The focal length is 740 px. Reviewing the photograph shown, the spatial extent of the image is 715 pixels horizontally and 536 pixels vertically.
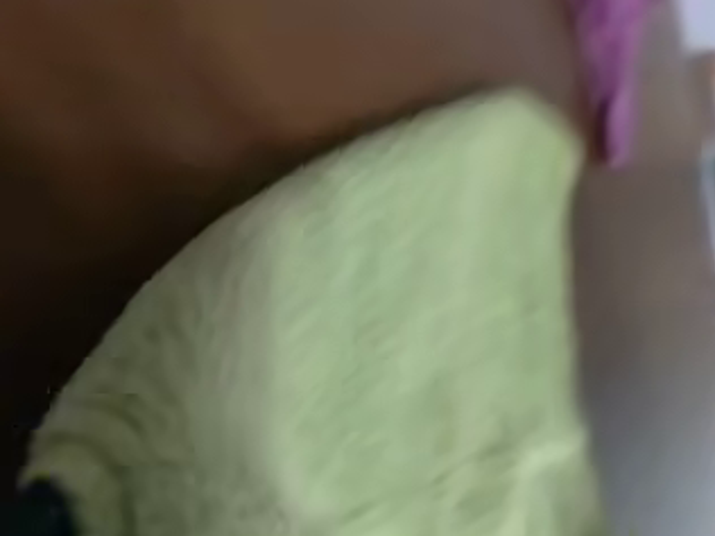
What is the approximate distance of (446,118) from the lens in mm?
272

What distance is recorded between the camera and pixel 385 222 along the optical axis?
227mm

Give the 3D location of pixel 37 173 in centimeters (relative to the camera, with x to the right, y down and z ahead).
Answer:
(-5.6, -1.7, 14.2)

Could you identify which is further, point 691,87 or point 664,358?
point 691,87

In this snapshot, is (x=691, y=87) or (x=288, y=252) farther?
(x=691, y=87)

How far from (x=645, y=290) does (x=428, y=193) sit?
1.068 ft

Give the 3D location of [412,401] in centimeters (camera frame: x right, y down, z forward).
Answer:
(1.8, 4.1, 23.1)

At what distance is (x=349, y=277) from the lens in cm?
20.8

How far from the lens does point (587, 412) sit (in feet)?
1.225

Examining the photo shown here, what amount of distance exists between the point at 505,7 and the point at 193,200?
0.753ft

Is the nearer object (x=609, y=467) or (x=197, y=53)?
(x=197, y=53)

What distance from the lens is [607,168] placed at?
0.459 metres

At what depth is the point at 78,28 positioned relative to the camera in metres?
0.151

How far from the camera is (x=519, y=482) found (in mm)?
289

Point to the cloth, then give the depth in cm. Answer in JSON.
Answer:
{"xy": [372, 358], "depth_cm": 21.6}

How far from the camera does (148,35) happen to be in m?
0.165

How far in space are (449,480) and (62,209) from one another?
15.2cm

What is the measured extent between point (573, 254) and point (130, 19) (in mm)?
281
